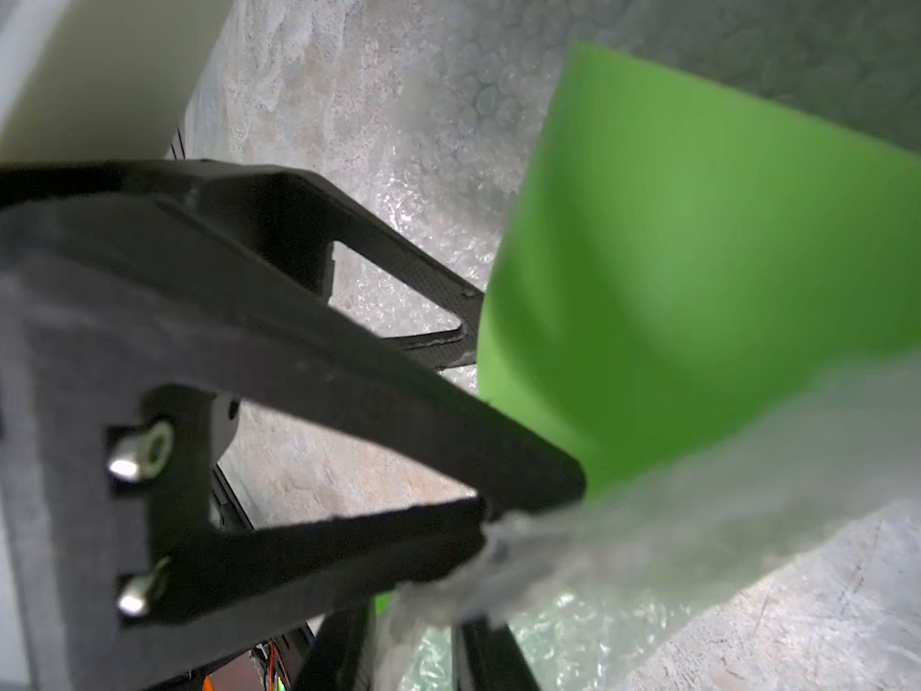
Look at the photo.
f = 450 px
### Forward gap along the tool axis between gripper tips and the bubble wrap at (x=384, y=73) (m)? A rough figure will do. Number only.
0.18

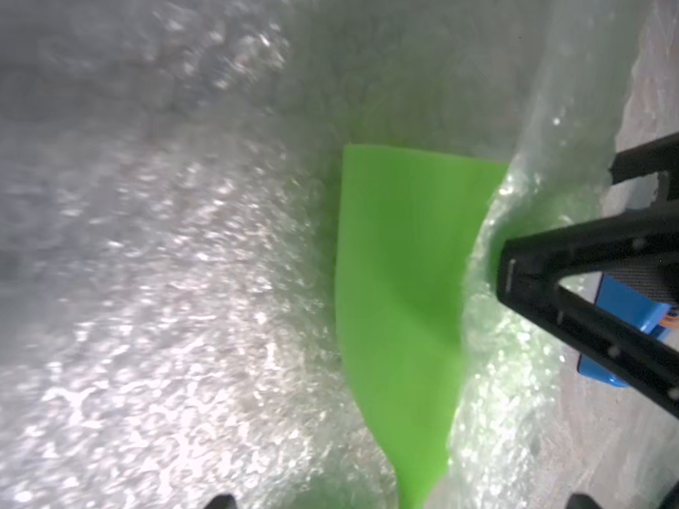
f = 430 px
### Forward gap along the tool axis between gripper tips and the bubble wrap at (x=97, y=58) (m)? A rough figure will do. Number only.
0.06

